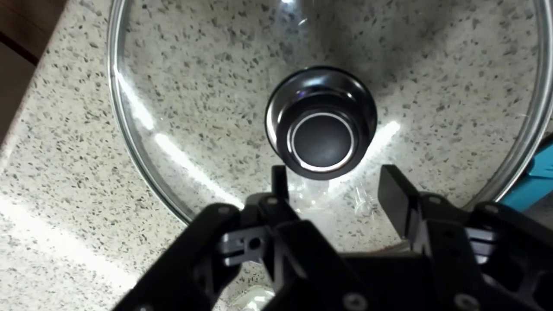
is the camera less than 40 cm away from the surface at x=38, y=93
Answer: Yes.
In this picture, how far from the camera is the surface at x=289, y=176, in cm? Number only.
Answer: 22.9
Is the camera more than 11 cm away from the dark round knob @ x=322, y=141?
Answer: Yes.
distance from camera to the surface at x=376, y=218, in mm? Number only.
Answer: 239
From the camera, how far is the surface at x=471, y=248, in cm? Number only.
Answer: 9.2
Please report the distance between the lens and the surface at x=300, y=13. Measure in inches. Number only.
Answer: 7.2
